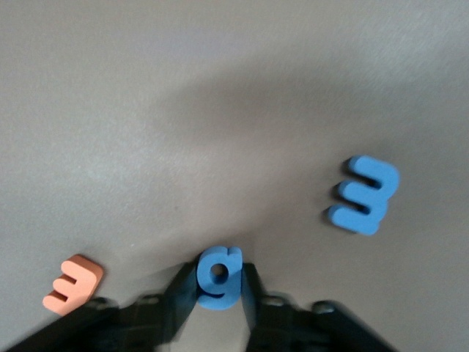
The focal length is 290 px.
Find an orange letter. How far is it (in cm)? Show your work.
Pixel: (72, 284)
Endpoints: (59, 314), (88, 259)
Apparent size = sqrt((88 - 59)**2 + (314 - 259)**2) = 62 px
Actual size ~ 3.5 cm
Depth = focal length * actual size / apparent size = 290 * 3.5 / 62 = 16.4 cm
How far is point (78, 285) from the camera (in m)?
0.152
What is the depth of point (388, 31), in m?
0.134
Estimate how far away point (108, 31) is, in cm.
13.5
